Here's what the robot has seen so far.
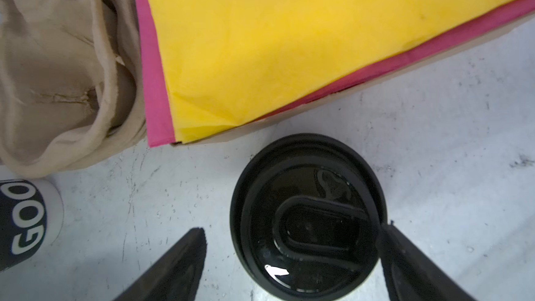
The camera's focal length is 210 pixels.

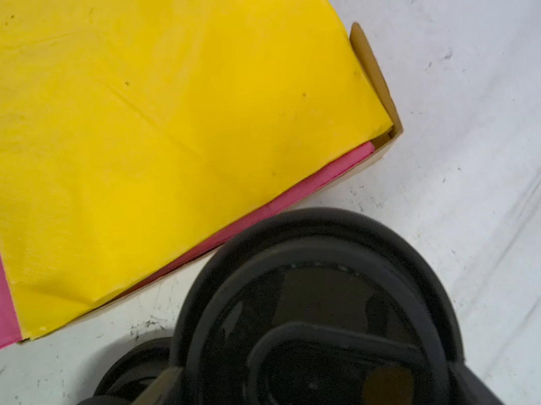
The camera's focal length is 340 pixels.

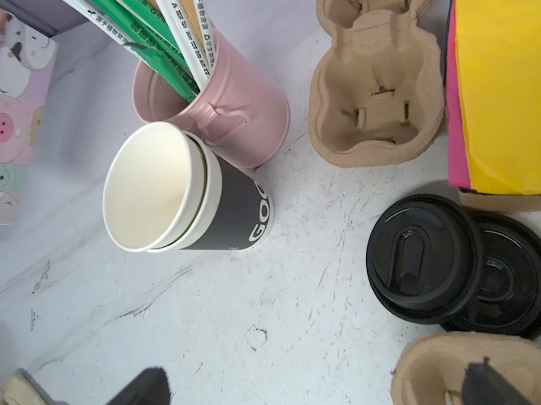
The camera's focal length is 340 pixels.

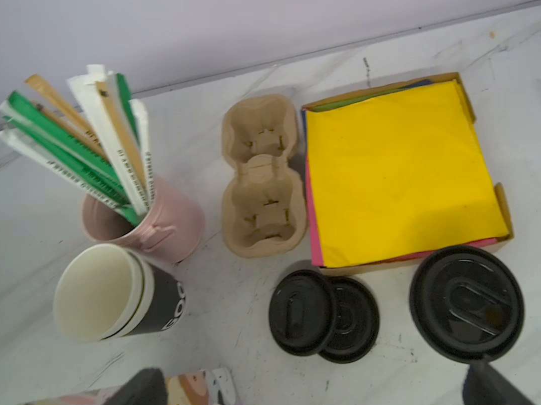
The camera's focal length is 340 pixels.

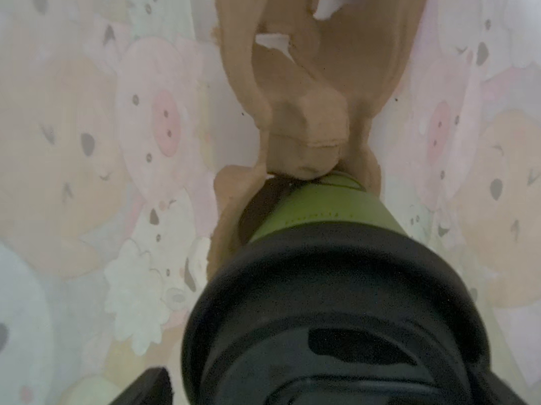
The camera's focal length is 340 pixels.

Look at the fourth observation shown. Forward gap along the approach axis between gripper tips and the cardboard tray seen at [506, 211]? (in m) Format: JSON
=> {"answer_m": 0.251}
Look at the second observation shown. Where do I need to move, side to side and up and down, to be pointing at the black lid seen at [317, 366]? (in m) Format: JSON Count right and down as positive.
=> {"right_m": 0.001, "down_m": -0.008}
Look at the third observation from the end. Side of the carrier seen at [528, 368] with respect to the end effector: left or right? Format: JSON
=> {"answer": "right"}
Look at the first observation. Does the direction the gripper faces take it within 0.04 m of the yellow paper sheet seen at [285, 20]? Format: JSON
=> {"answer": false}
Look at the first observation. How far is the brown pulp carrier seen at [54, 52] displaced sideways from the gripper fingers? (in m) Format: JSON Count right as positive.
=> {"right_m": -0.169}
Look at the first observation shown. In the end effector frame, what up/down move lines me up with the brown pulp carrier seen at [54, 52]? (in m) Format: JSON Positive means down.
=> {"down_m": -0.063}
